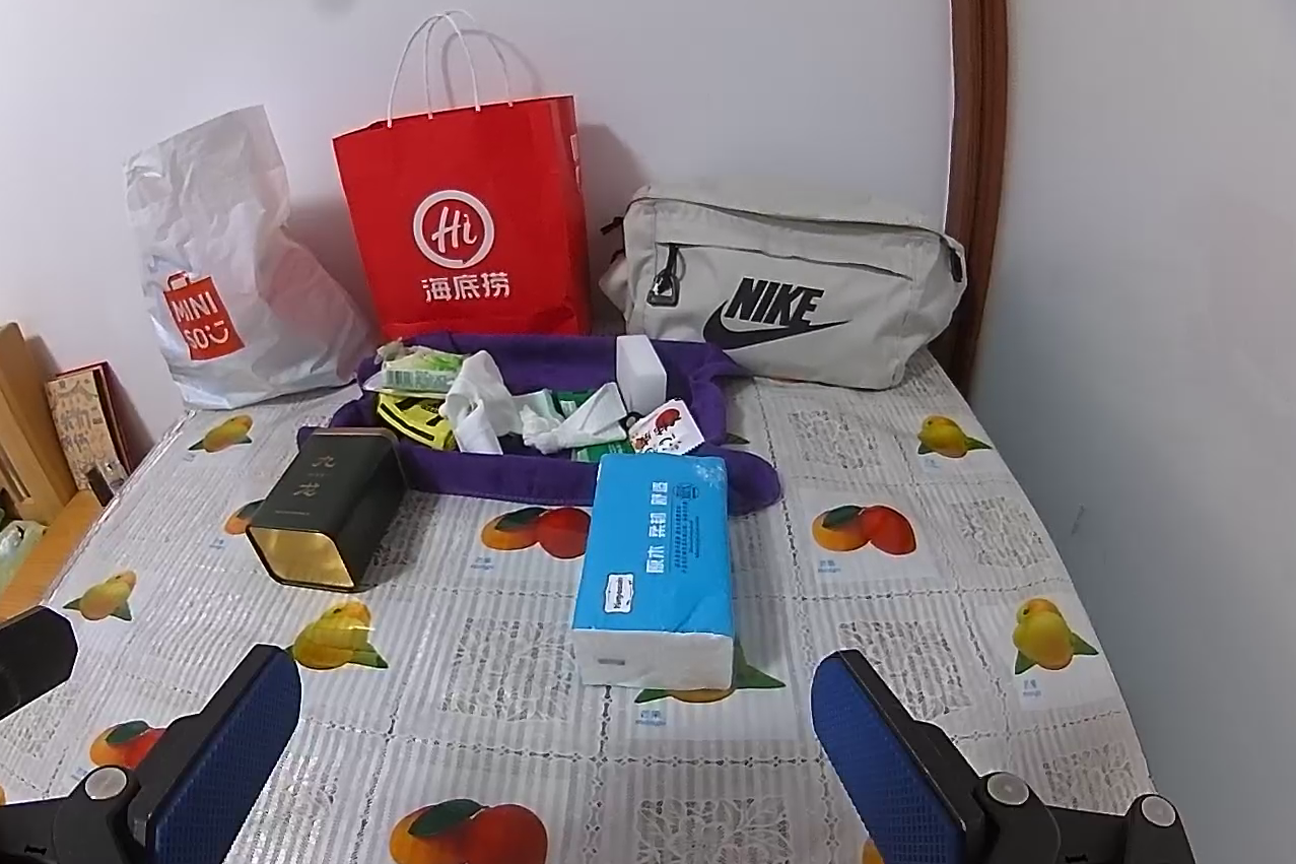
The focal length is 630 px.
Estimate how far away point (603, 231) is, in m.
0.69
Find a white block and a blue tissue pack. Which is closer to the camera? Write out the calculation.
White block: at (641, 370), depth: about 53.3 cm
Blue tissue pack: at (657, 568), depth: about 34.6 cm
Comparison: 34.6 < 53.3
Closer: blue tissue pack
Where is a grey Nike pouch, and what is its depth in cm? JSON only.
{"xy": [778, 293], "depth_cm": 55.6}
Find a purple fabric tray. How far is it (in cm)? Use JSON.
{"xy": [504, 481], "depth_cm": 48.9}
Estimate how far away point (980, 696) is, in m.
0.30
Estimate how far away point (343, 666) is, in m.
0.38
